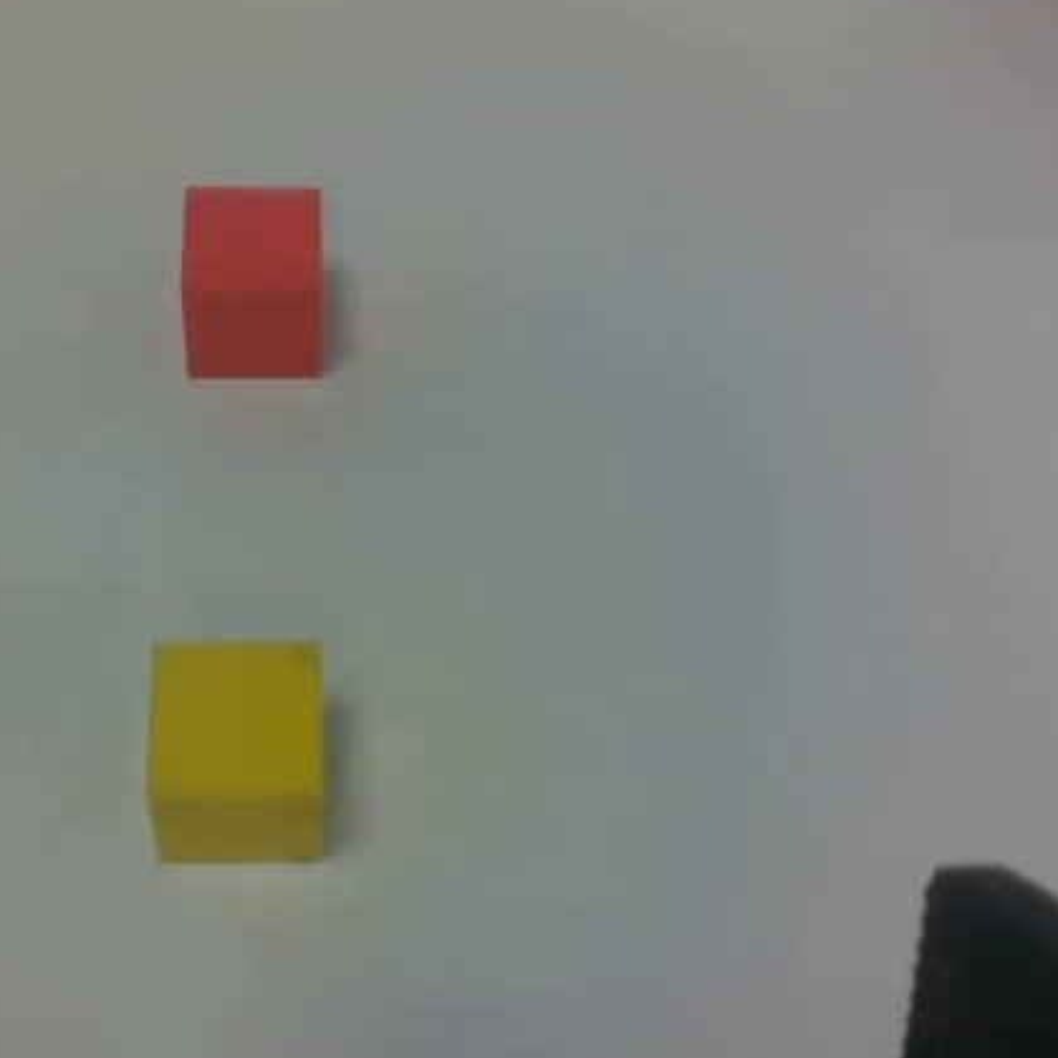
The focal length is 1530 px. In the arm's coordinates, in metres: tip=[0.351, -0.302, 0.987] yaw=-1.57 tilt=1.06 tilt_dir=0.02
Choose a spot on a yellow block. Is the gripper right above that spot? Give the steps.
Yellow block: at (241, 748)
Where the gripper would land: below the image
Error right in the image ≈ -0.017 m
Error up in the image ≈ 0.134 m
Image right, in the arm's axes = (cos(yaw), sin(yaw)) = (cos(-1.57), sin(-1.57)) = (0.001, -1.000)
Image up, in the arm's axes = (-sin(yaw), cos(yaw)) = (1.000, 0.001)
Move = error right × image right + error up × image up = -0.017 × (0.001, -1.000) + 0.134 × (1.000, 0.001) = (0.134, 0.017) m
Target = tip + move = (0.351, -0.302) + (0.134, 0.017) = (0.485, -0.285) m
Length of the move = √(0.134² + 0.017²) = 0.135 m
Lined up (within 0.02 m)? 0.135 ≥ 0.02, so no
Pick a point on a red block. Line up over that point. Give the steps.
Red block: at (256, 276)
Where the gripper would land: below the image
Error right in the image ≈ -0.014 m
Error up in the image ≈ 0.281 m
Image right, in the arm's axes = (cos(yaw), sin(yaw)) = (cos(-1.57), sin(-1.57)) = (0.001, -1.000)
Image up, in the arm's axes = (-sin(yaw), cos(yaw)) = (1.000, 0.001)
Move = error right × image right + error up × image up = -0.014 × (0.001, -1.000) + 0.281 × (1.000, 0.001) = (0.281, 0.014) m
Target = tip + move = (0.351, -0.302) + (0.281, 0.014) = (0.632, -0.288) m
Length of the move = √(0.281² + 0.014²) = 0.281 m
Lined up to begin with (within 0.02 m)? 0.281 ≥ 0.02, so no
